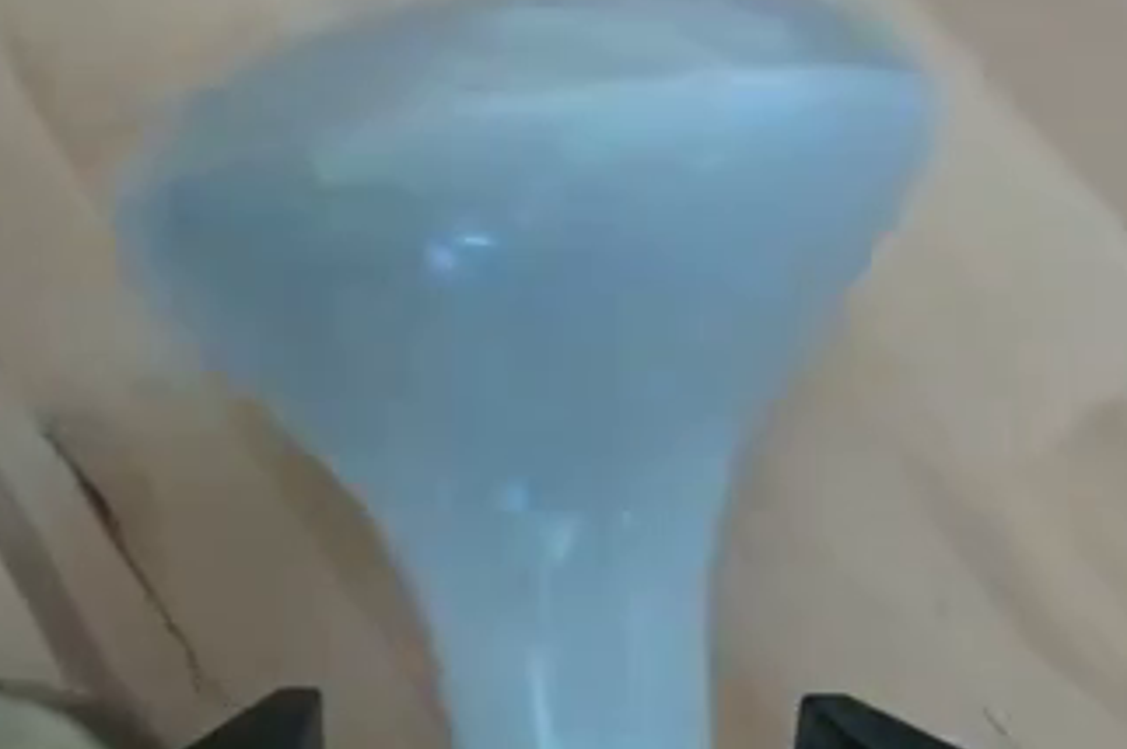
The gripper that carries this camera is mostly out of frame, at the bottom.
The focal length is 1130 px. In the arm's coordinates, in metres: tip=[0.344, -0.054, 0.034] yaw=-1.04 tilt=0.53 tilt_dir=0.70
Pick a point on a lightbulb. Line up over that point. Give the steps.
Lightbulb: at (540, 561)
Spot straight below the gripper: (564, 716)
Error right in the picture ~ -0.004 m
Error up in the picture ~ 0.017 m
Picture right, in the arm's axes = (cos(yaw), sin(yaw)) = (cos(-1.04), sin(-1.04)) = (0.506, -0.862)
Picture up, in the arm's axes = (-sin(yaw), cos(yaw)) = (0.862, 0.506)
Move = error right * picture right + error up * picture up = -0.004 * (0.506, -0.862) + 0.017 * (0.862, 0.506) = (0.013, 0.012) m
Goal = tip + move = (0.344, -0.054) + (0.013, 0.012) = (0.357, -0.042) m
Distance to move = sqrt(0.013**2 + 0.012**2) = 0.018 m
Lined up before moving (within 0.02 m)? 0.018 < 0.02, so yes
